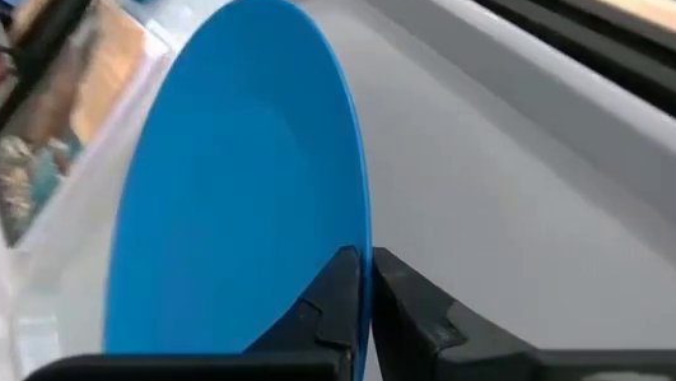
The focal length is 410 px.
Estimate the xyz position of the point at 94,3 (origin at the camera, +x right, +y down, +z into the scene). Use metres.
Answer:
(-0.244, -0.188, 0.414)

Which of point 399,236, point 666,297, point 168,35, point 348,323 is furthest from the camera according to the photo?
point 168,35

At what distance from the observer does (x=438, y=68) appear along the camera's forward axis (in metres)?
0.205

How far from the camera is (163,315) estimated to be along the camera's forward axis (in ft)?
0.599

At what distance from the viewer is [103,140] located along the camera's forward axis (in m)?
0.335

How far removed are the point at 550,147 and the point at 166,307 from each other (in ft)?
0.581

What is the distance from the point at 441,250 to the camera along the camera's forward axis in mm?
177

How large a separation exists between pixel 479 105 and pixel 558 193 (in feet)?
0.175

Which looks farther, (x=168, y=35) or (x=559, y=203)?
(x=168, y=35)

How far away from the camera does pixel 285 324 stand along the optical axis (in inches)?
2.60

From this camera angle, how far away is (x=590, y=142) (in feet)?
0.490

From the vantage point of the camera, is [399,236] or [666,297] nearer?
[666,297]

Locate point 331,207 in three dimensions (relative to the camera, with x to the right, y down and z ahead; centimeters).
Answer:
(-0.2, 0.5, 13.3)

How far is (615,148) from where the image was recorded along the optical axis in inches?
5.61

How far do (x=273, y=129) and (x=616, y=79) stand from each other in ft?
0.417

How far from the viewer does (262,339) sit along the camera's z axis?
6.2 cm

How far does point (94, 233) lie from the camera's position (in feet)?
1.003

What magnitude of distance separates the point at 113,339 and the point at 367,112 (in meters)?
0.164

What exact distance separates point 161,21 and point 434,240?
1.005 feet

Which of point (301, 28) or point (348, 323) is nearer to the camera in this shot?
point (348, 323)

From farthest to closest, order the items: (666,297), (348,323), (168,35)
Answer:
1. (168,35)
2. (666,297)
3. (348,323)

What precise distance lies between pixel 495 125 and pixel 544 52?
34mm

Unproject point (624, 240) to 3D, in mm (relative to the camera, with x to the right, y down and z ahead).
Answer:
(97, 17, 139)
